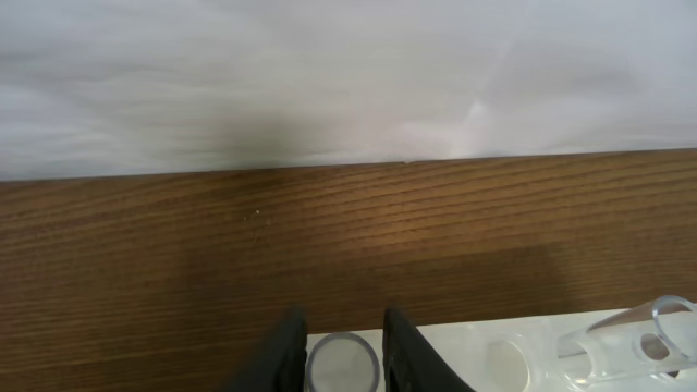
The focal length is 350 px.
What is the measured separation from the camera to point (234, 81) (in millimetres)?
203

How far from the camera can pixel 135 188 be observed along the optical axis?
257 millimetres

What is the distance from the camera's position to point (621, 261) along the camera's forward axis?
0.245m

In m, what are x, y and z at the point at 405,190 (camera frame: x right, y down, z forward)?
(0.048, -0.005, 0.269)

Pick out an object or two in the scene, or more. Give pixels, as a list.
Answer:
- test tube (342,365)

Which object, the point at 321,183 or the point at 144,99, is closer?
the point at 144,99

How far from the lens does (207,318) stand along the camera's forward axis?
0.691 feet

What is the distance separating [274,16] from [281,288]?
0.155 m

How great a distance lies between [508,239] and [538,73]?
11.2 centimetres

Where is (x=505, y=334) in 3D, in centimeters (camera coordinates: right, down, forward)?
(9.9, 8.3, 21.2)

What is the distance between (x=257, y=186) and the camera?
264 mm

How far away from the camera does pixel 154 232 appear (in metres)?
0.239

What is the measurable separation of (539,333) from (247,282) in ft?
0.600

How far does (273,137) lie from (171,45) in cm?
8.5

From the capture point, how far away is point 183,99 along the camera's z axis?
0.211m

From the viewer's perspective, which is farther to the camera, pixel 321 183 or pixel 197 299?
pixel 321 183

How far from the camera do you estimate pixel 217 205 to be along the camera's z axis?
0.253 metres

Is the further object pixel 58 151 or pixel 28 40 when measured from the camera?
pixel 58 151
